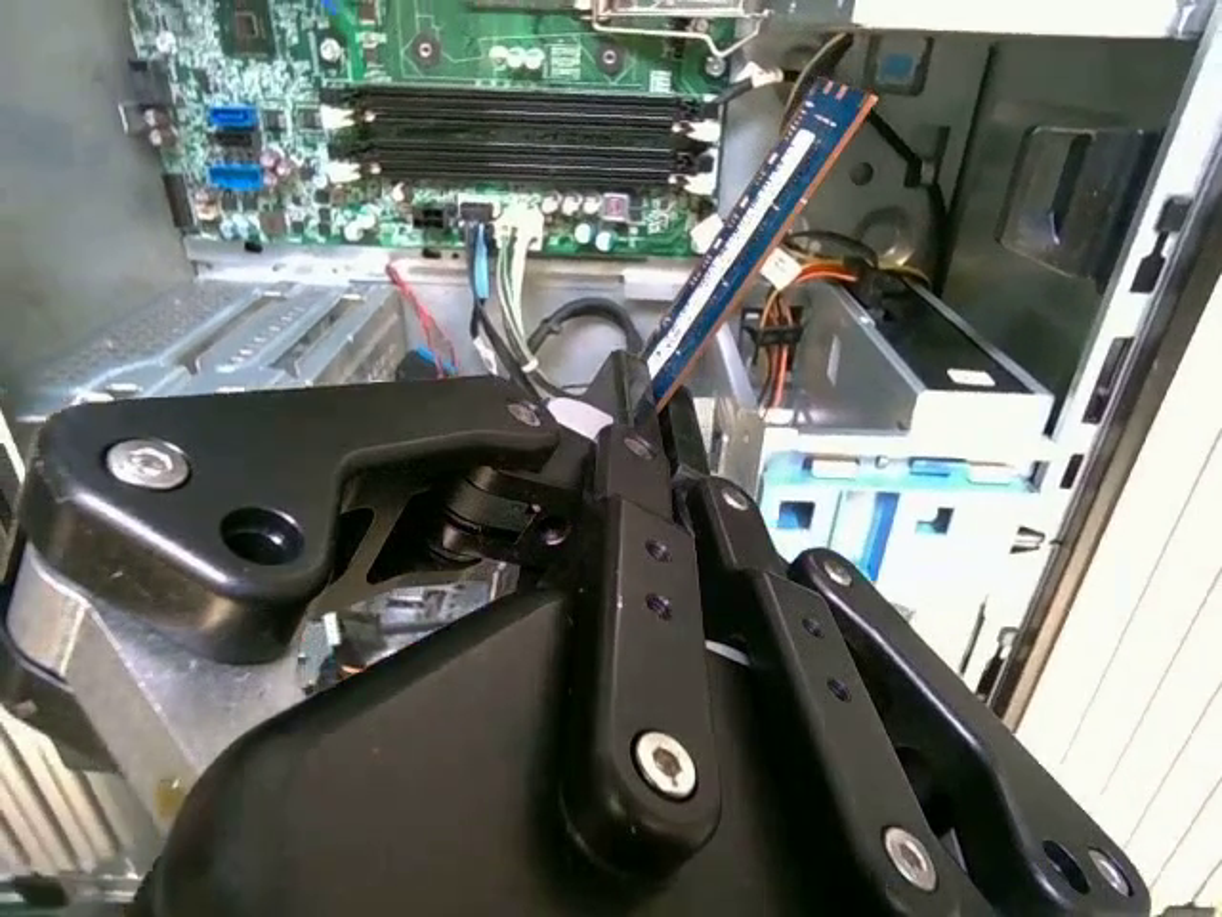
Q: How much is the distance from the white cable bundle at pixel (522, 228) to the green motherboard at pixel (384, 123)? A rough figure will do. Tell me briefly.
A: Roughly 71 millimeters in a straight line.
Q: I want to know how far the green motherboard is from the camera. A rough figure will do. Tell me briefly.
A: Roughly 312 millimeters.
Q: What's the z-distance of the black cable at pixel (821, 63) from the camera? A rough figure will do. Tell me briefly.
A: Roughly 296 millimeters.
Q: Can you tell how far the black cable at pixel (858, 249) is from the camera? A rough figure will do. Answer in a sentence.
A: The depth is 308 millimeters.
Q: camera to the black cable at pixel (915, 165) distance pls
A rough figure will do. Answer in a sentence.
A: The camera is 333 millimeters from the black cable at pixel (915, 165).
